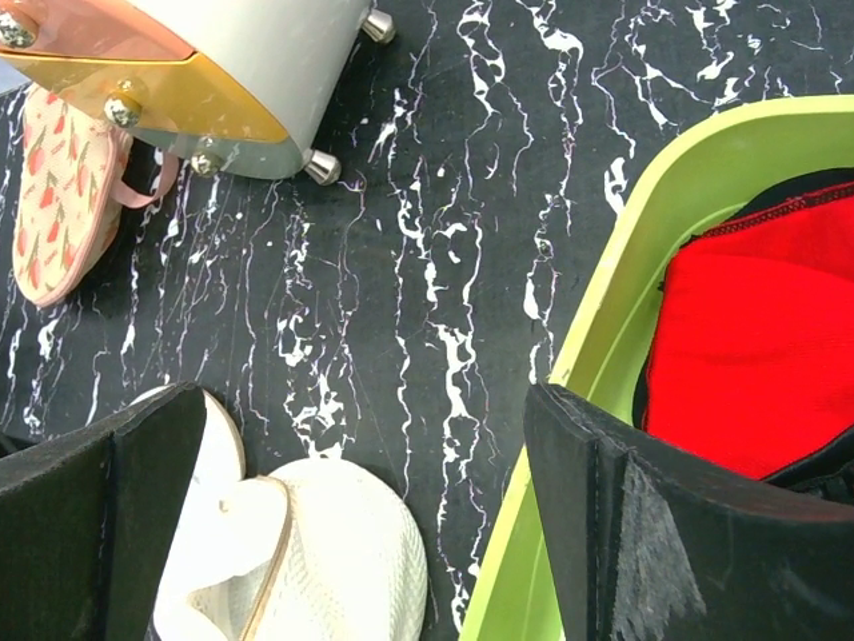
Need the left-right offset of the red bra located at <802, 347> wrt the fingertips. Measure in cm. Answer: right by 19.2
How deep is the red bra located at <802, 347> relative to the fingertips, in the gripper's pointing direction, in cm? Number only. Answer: 7.1
